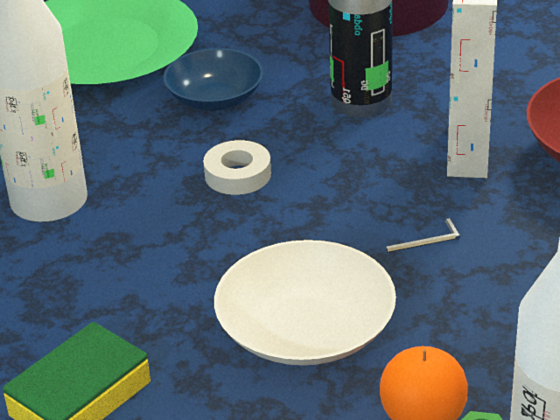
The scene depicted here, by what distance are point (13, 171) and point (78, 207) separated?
76mm

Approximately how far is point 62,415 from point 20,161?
1.005ft

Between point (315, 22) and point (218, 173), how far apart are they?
33.7cm

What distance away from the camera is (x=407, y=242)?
1316 mm

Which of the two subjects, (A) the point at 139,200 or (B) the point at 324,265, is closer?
(B) the point at 324,265

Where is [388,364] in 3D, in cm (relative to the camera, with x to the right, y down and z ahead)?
(8.6, 12.2, 112.2)

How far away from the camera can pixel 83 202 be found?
4.570 feet

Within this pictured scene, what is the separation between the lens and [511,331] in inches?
48.11

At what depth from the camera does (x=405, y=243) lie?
4.315ft

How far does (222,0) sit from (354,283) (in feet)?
1.86

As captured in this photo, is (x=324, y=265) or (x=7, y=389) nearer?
(x=7, y=389)

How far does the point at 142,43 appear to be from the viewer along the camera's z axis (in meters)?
1.63

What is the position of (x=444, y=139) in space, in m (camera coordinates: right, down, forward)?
(0.169, -0.072, 1.455)

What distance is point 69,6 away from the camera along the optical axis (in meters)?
1.68

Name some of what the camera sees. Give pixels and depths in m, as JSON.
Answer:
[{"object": "hex key", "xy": [427, 241], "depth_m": 1.317}, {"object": "plate", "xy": [122, 37], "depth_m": 1.640}]

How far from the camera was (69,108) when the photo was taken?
52.28 inches

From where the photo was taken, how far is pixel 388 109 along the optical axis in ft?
4.93

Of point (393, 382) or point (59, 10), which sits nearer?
point (393, 382)
